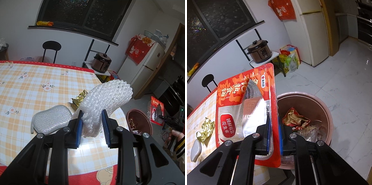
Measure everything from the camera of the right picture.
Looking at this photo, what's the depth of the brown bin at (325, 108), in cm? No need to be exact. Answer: 25 cm
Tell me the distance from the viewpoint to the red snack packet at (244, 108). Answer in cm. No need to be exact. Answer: 12 cm
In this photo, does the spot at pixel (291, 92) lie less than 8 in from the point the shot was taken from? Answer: no
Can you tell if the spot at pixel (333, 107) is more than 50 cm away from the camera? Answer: yes
